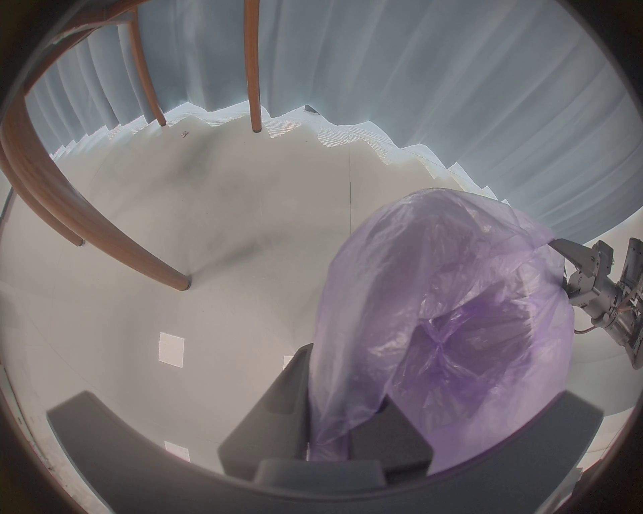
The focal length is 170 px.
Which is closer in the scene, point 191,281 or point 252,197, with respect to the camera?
point 191,281

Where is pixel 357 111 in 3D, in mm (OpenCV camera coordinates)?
(105, -416, 397)

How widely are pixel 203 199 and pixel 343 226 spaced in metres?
0.296

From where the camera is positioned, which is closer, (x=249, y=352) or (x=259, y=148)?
(x=249, y=352)

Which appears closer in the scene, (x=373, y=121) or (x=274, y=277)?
(x=274, y=277)

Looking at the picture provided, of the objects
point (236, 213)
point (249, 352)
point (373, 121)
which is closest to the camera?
point (249, 352)

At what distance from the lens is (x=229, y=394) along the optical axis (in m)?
0.218

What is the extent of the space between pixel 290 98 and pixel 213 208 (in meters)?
0.357

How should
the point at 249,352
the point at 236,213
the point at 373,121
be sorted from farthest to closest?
1. the point at 373,121
2. the point at 236,213
3. the point at 249,352

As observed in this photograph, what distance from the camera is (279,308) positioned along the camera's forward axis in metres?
0.281

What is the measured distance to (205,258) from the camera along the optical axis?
276 mm

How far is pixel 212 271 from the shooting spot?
0.272 meters

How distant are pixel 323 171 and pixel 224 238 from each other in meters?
0.267

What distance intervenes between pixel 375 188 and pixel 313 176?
0.518ft

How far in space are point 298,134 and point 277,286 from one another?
412mm

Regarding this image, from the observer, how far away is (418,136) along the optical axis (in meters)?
0.441

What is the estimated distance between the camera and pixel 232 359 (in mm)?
239

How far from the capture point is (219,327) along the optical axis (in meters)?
0.249

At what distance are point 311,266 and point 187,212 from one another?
274 mm

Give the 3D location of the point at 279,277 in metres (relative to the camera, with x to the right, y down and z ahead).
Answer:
(-0.072, 0.035, 0.296)

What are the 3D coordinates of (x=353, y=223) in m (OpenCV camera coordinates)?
(0.068, -0.072, 0.363)

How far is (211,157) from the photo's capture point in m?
0.338

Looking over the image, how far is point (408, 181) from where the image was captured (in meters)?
0.453
